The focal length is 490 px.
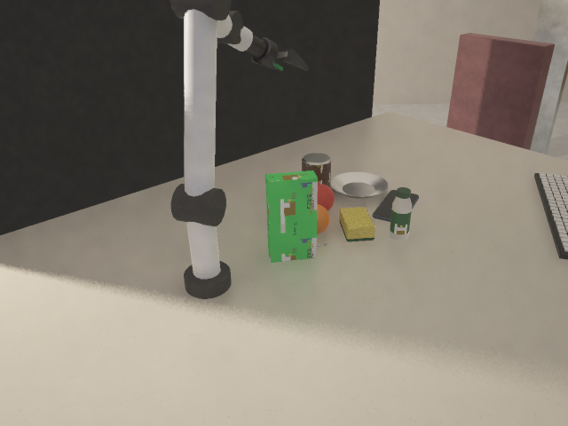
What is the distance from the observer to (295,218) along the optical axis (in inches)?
38.30

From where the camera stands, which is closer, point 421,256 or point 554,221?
point 421,256

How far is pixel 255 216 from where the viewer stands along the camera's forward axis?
118.7 centimetres

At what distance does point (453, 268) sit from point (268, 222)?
39.0 cm

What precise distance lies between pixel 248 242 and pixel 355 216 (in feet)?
0.818

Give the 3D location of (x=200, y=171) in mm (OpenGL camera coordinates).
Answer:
(-140, 69, -824)

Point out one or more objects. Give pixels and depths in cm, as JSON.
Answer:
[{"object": "box", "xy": [291, 215], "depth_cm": 96.7}, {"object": "sponge", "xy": [357, 224], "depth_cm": 107.8}, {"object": "plate", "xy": [358, 185], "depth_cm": 132.6}]

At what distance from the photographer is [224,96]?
1511mm

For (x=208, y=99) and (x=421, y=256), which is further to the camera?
(x=421, y=256)

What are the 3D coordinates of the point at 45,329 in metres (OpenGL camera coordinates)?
(-0.406, -0.199, -0.855)

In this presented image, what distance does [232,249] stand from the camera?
106.1 centimetres

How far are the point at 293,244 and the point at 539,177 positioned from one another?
2.559 ft

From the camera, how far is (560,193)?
1.236 m

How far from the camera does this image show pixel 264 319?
0.862 meters

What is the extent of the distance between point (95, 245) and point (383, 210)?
0.668 m

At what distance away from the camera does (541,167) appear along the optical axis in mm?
1422

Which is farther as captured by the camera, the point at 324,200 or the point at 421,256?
the point at 324,200

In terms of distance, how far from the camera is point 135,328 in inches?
33.46
